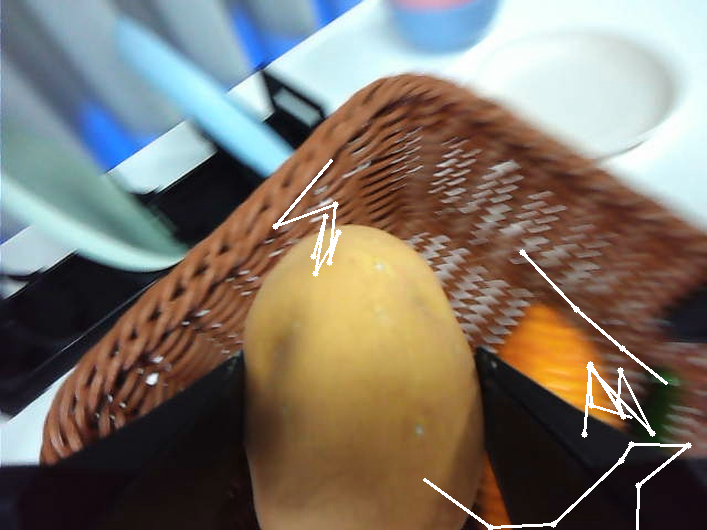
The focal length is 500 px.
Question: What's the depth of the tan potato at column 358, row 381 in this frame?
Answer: I'd estimate 9.9 centimetres.

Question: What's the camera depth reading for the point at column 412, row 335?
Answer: Roughly 10.5 centimetres.

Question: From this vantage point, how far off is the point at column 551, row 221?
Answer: Roughly 27.8 centimetres from the viewpoint.

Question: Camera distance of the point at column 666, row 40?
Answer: Roughly 55.2 centimetres.

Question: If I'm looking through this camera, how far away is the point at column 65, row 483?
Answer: 6.1 centimetres.

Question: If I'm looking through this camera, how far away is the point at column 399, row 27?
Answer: It's about 60.1 centimetres away.

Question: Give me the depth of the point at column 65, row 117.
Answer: Estimated at 57.7 centimetres.

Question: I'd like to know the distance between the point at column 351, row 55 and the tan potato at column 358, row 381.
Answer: It comes to 63.6 centimetres.

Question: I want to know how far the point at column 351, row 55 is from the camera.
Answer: Its depth is about 66.1 centimetres.

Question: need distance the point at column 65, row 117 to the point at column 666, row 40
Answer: It comes to 67.9 centimetres.

